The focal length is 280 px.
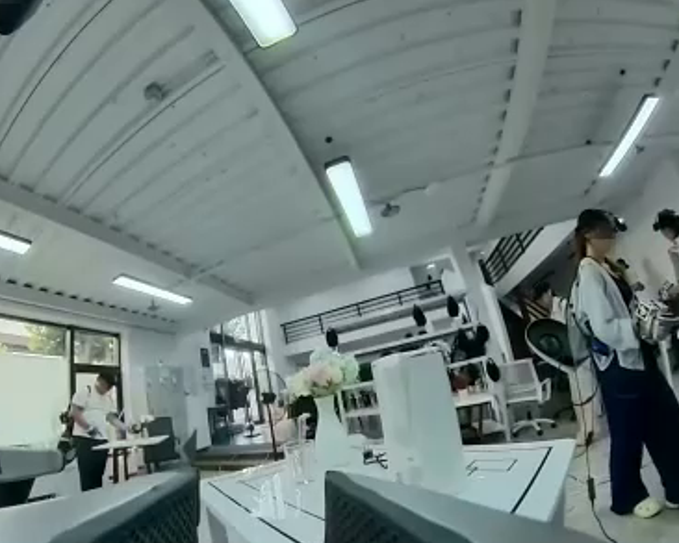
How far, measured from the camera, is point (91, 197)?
6.053 feet

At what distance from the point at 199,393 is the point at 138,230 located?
10.383 ft

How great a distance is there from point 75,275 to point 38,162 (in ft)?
6.369

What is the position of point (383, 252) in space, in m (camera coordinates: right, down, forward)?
(0.669, -0.288, 4.499)

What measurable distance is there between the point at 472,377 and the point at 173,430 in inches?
160.66

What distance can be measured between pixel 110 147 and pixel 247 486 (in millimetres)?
2319

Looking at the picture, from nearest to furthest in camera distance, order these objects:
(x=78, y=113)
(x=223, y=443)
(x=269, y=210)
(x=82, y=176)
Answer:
(x=78, y=113), (x=82, y=176), (x=269, y=210), (x=223, y=443)

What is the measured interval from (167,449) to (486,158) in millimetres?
5221

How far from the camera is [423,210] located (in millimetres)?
3710

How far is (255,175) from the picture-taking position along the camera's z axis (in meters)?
2.419

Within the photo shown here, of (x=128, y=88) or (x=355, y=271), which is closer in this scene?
(x=128, y=88)

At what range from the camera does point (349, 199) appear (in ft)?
8.181

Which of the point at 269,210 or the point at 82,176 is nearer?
the point at 82,176

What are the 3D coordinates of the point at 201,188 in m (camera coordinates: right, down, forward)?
(-1.180, -0.796, 2.312)

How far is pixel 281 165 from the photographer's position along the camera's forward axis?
2.432 metres

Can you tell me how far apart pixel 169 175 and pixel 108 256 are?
4.865ft

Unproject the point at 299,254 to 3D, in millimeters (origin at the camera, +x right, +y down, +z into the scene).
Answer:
(-541, -239, 3930)

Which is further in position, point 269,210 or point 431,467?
point 269,210

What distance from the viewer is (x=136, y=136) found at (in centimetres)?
163.1

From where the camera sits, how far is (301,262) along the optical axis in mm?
4152

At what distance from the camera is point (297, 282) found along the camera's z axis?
461.6 centimetres

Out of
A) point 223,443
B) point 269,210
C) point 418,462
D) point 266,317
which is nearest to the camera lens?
point 418,462

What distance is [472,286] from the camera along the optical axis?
12.891 feet
